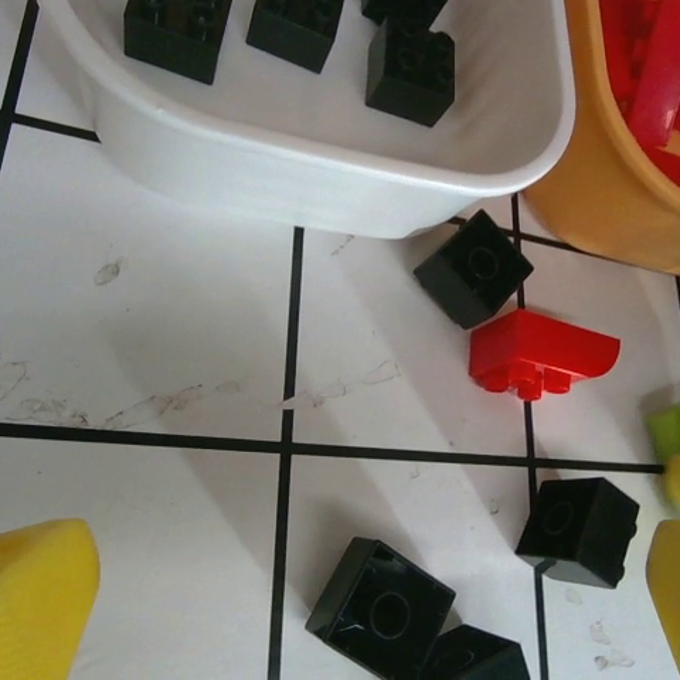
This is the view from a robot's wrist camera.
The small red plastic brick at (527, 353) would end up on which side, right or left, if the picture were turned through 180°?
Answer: left
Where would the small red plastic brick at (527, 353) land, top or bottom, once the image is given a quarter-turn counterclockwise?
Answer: top
